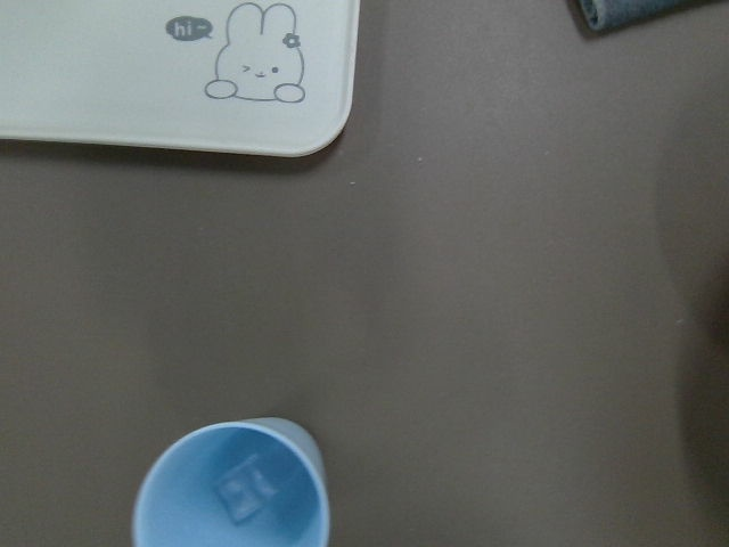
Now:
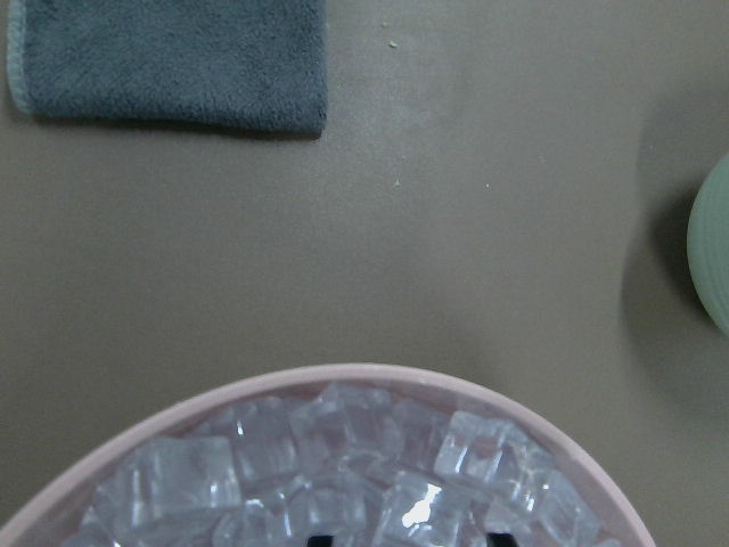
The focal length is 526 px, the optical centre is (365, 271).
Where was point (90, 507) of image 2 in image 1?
out of view
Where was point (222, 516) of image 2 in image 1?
out of view
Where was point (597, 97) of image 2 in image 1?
out of view
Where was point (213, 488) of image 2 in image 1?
out of view
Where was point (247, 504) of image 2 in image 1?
out of view
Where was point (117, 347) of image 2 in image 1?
[700, 157]
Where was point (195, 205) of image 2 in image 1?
[708, 55]
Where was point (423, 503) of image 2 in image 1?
out of view
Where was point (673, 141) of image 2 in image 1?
out of view
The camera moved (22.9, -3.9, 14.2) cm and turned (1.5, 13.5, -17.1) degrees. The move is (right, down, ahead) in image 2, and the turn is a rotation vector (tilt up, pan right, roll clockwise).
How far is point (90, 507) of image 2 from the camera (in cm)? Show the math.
Same point in image 1: out of view, so can't triangulate
Depth ≈ 13.8 cm
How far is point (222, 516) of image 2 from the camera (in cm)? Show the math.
Same point in image 1: out of view, so can't triangulate
Depth ≈ 14.4 cm
